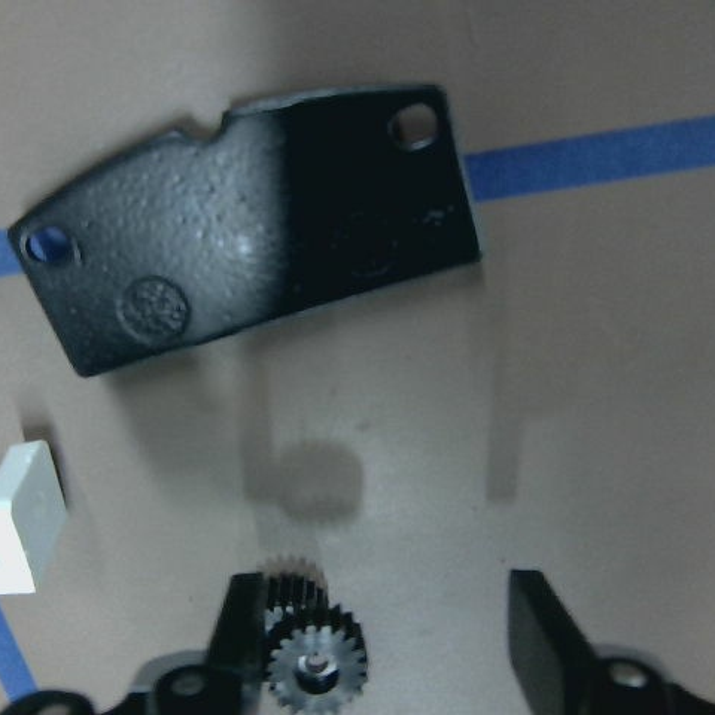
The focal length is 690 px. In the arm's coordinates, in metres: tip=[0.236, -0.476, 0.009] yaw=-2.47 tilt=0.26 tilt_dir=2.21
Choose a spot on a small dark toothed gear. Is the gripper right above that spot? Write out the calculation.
Small dark toothed gear: at (319, 651)
Spot straight below the gripper: (380, 554)
Error right in the picture ≈ -0.015 m
Error up in the picture ≈ -0.017 m
Picture right, in the arm's axes = (cos(yaw), sin(yaw)) = (cos(-2.47), sin(-2.47)) = (-0.783, -0.622)
Picture up, in the arm's axes = (-sin(yaw), cos(yaw)) = (0.622, -0.783)
Move = error right × picture right + error up × picture up = -0.015 × (-0.783, -0.622) + (-0.017) × (0.622, -0.783) = (0.001, 0.023) m
Target = tip + move = (0.236, -0.476) + (0.001, 0.023) = (0.237, -0.453) m
Distance to move = √(0.001² + 0.023²) = 0.023 m
Lined up (within 0.02 m)? 0.023 ≥ 0.02, so no
